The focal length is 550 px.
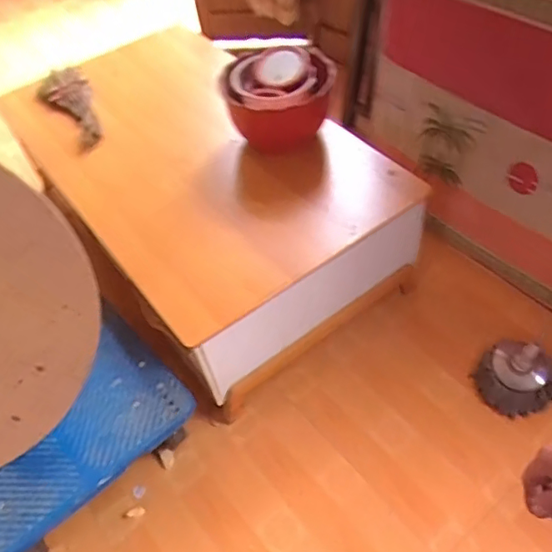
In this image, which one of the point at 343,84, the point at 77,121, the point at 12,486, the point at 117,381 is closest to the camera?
the point at 12,486

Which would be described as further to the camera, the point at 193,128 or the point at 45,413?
the point at 193,128

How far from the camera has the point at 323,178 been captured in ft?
4.969

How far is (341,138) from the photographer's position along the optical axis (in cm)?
158.0

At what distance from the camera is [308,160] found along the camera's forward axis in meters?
1.521

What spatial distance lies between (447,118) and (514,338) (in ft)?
2.230

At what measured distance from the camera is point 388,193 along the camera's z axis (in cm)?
149.4

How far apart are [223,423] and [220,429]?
20 millimetres

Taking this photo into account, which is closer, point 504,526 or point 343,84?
point 504,526

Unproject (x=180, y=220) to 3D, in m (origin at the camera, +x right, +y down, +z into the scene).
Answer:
(-0.248, -0.144, 1.453)

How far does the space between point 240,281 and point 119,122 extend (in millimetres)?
779

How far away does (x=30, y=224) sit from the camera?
1123mm

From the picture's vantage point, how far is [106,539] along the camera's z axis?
1.343 metres

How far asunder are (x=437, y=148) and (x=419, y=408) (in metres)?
0.781

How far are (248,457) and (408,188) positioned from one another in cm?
84.3

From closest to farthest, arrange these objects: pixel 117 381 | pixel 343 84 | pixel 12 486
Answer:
1. pixel 12 486
2. pixel 117 381
3. pixel 343 84

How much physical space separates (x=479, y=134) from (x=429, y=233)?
12.24 inches

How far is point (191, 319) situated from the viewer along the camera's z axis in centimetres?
131.1

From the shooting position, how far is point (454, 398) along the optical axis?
1.507m

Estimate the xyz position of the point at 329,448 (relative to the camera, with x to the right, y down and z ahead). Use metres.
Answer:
(0.144, 0.460, 1.446)

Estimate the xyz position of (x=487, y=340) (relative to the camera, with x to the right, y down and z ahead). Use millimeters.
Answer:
(625, 191, 1594)

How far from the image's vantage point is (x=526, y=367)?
1.509 meters
